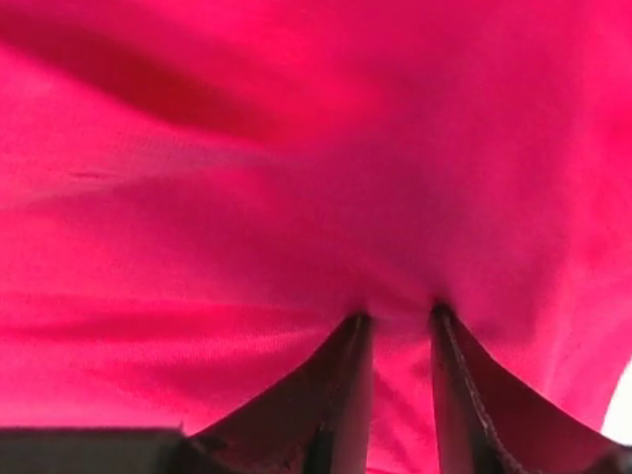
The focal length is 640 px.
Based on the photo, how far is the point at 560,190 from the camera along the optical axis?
0.127 metres

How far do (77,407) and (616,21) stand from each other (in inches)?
5.64

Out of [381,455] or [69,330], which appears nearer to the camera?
[69,330]

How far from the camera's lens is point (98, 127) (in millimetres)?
118

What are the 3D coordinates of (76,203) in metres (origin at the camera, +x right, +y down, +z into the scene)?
(-0.045, -0.006, 0.127)

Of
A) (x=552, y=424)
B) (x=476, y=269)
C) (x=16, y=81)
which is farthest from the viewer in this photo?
(x=476, y=269)

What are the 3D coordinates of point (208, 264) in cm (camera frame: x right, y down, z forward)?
(-2.2, 0.6, 13.4)

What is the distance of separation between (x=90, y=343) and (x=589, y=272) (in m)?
0.112

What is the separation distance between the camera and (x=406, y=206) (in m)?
0.130

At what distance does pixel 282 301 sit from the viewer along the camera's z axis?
14.0cm

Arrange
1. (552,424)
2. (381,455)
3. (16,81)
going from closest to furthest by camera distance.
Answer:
(552,424) < (16,81) < (381,455)

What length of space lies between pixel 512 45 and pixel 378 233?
0.046 meters

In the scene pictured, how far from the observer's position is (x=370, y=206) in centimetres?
12.9

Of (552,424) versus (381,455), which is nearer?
(552,424)

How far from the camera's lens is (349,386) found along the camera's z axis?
10.8 centimetres

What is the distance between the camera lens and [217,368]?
0.492 ft

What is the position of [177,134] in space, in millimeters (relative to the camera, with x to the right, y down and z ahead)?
(-25, -19, 119)

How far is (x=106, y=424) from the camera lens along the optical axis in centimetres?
15.9

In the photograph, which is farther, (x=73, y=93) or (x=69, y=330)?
(x=69, y=330)

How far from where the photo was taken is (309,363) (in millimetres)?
103

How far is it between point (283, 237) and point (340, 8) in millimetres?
46

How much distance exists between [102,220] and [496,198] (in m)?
0.079

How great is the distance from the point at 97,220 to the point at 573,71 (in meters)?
0.096
